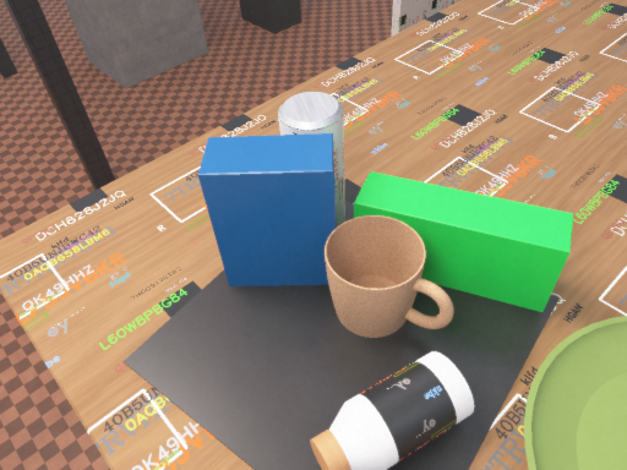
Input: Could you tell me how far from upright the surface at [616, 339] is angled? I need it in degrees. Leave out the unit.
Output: 64
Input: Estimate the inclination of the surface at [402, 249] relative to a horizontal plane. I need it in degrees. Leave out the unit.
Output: 86
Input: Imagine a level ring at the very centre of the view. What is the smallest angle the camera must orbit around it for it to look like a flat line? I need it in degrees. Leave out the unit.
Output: 46
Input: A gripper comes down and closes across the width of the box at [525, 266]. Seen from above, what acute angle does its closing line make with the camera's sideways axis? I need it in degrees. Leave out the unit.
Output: 65
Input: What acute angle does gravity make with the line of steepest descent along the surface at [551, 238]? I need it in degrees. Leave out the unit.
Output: 90
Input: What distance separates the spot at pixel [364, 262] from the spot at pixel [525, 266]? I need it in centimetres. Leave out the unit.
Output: 13.0
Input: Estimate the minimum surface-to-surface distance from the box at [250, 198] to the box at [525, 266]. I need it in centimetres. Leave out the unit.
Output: 1.5
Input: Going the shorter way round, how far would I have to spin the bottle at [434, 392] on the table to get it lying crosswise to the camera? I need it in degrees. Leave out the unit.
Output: 30
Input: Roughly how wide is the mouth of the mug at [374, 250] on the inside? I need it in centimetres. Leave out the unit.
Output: 7.3
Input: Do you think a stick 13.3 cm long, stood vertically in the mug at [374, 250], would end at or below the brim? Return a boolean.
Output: False
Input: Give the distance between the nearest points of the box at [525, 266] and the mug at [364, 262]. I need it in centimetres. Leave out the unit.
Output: 0.4
